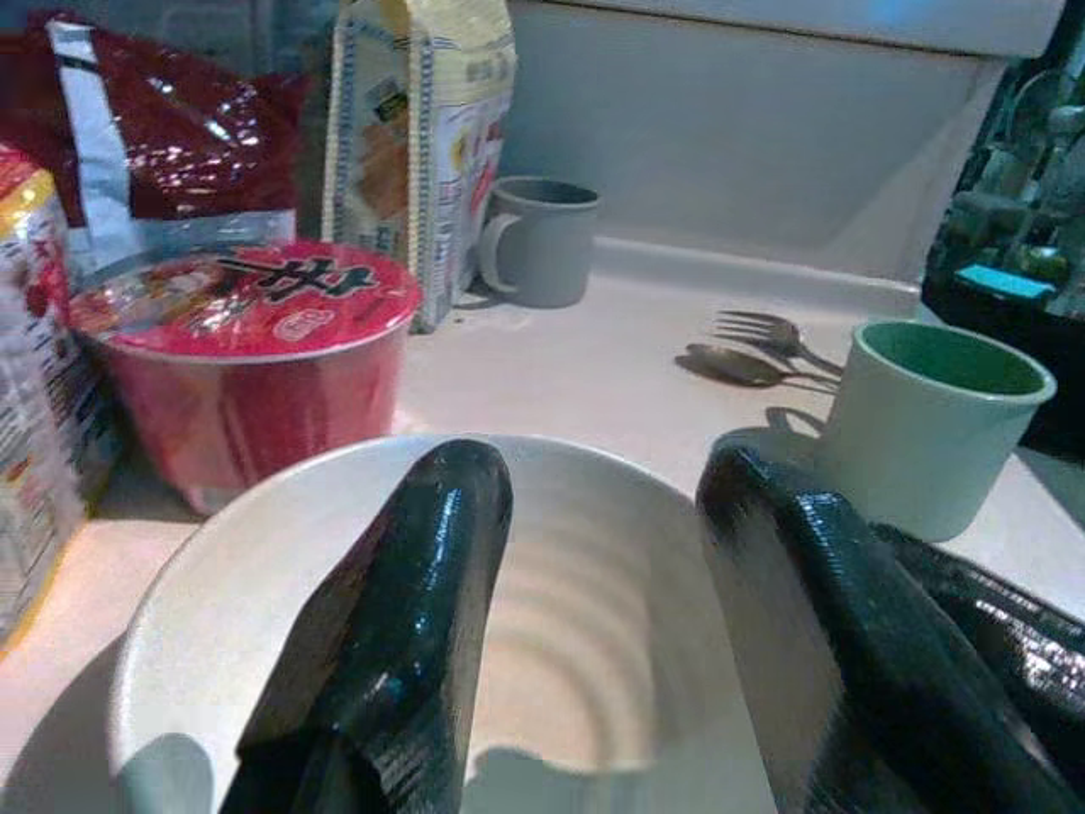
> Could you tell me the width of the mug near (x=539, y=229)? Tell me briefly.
About 8.4 cm, judging by the image.
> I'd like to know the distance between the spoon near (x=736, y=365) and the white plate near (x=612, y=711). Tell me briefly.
Approximately 30.2 cm.
